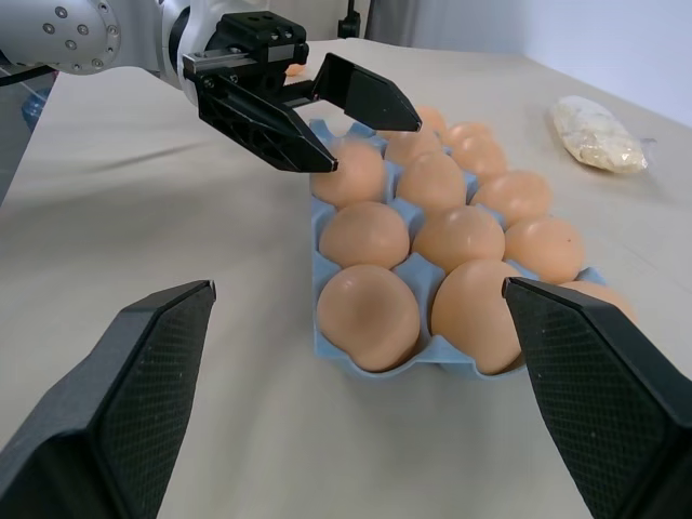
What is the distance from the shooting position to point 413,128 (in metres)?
0.244

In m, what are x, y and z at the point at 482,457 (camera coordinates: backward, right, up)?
(-0.160, 0.053, -0.075)

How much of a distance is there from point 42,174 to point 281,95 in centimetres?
16.9

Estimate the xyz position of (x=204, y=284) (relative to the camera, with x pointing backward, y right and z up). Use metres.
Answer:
(-0.096, -0.030, -0.006)

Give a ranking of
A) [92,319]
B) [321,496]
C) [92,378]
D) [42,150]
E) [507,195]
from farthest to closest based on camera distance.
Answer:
[42,150]
[507,195]
[92,319]
[321,496]
[92,378]

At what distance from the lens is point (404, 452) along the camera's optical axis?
15.7 cm

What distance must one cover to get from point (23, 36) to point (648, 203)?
471 millimetres

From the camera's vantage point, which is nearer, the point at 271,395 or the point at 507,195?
the point at 271,395

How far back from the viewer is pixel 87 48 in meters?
0.238

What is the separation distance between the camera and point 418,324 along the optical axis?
0.171 meters

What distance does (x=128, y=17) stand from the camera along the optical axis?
239mm

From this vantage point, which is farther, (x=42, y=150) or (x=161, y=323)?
(x=42, y=150)

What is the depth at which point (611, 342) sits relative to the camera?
0.220 ft

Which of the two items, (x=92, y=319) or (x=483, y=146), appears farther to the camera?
(x=483, y=146)

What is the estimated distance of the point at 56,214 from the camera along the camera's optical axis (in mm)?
247

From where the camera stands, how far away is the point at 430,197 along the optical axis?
240 millimetres

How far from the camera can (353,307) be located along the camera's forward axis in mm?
161

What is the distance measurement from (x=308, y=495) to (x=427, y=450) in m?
0.047

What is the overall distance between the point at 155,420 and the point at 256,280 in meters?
0.153

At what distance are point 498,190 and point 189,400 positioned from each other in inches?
8.66

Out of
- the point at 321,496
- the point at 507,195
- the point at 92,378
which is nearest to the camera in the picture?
the point at 92,378

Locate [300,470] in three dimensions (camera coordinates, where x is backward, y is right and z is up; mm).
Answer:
(-147, -14, -74)

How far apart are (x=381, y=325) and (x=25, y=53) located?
24.3 cm
